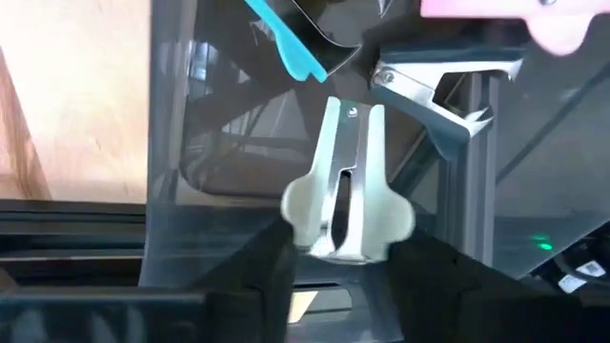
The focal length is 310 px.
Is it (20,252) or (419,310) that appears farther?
(20,252)

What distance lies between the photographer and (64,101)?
13.0cm

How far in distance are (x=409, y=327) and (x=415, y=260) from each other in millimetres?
19

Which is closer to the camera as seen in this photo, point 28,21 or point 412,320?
point 412,320

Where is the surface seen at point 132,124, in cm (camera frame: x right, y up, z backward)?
(-8.3, 2.3, -14.5)

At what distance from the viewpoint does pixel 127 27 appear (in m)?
0.115

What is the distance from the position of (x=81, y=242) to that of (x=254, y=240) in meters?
0.145

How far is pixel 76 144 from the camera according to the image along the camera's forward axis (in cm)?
14.6

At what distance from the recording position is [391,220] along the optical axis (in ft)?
0.287

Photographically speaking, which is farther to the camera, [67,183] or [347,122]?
[67,183]

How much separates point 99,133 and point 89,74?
31mm

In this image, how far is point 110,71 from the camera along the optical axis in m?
0.126

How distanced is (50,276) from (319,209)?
0.158 meters

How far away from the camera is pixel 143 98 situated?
137 millimetres

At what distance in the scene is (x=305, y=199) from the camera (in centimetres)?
9.1

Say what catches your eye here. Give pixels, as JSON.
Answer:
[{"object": "white staple remover", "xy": [345, 191]}, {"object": "cyan remover", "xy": [285, 43]}, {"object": "clear bin", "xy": [181, 143]}]

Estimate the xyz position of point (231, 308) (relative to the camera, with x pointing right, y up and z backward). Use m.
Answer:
(-0.010, -0.018, -0.040)

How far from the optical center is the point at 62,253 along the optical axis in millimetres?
165
